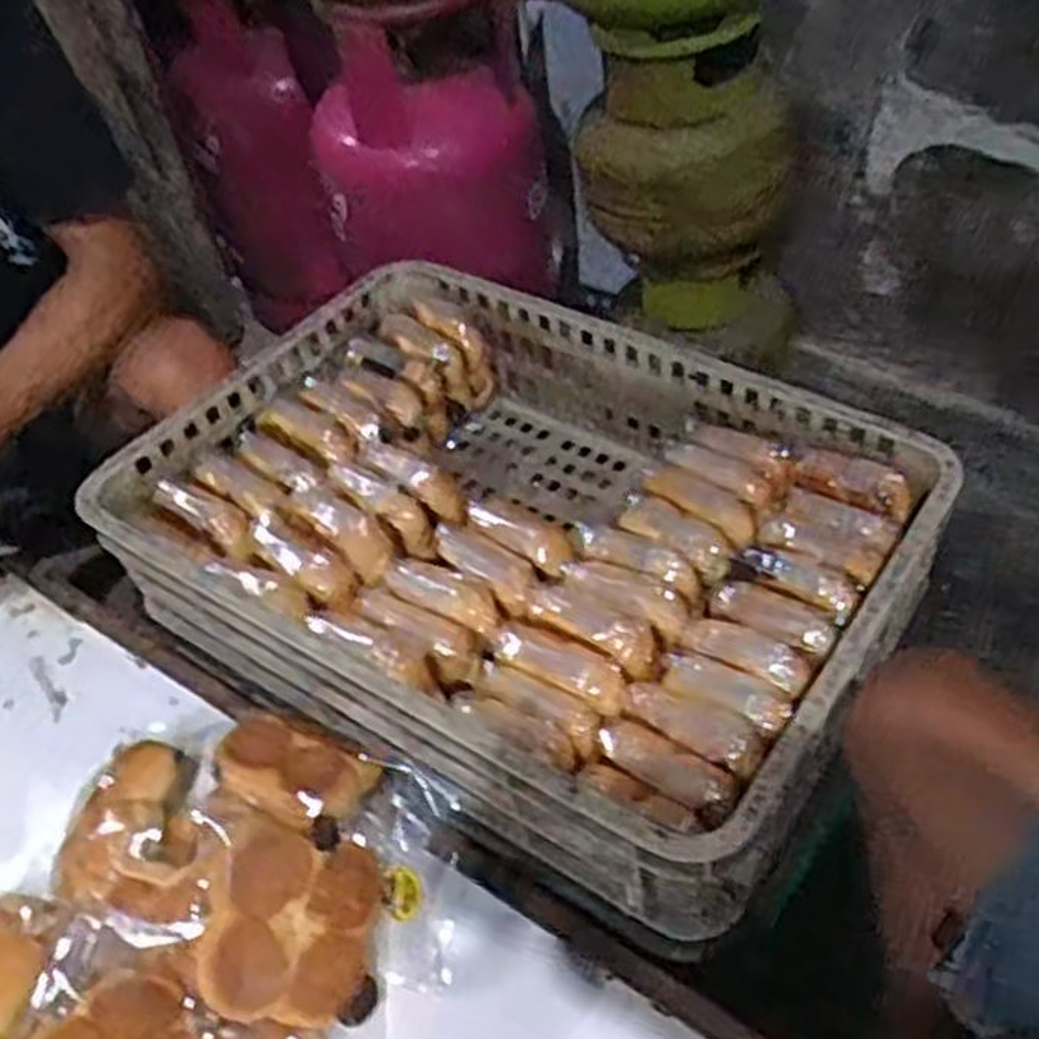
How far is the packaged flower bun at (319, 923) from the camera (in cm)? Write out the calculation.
Opposite edges: (349, 840), (292, 1029)
Real size ≈ 13.1 cm
Size in the image = √((349 - 292)² + (1029 - 840)²) = 197 px
Focal length ≈ 1010 px
Depth = focal length × real size / size in the image = 1010 × 13.1 / 197 = 67.2 cm
